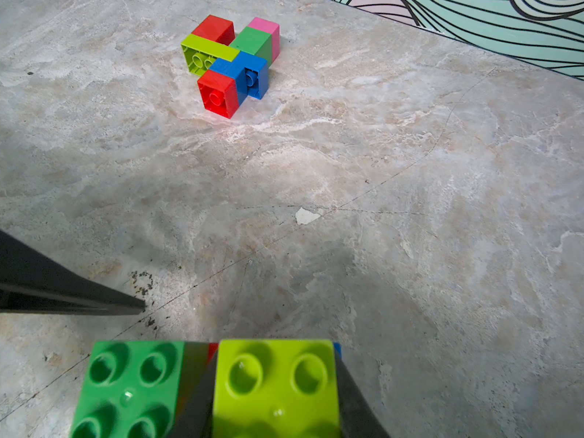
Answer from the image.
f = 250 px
The joined bricks seen at (232, 61) sits on which side of the fingers, left or right?
A. right B. left

B. left

How far in front of the end effector tip, along its axis, is the joined bricks seen at (232, 61)?
A. 12.6 centimetres B. 22.9 centimetres

B. 22.9 centimetres

How far should the fingers shift up or down, in the wrist frame, to be in line with the joined bricks seen at (232, 61)?
A. down 10.8 centimetres B. up 10.8 centimetres

B. up 10.8 centimetres

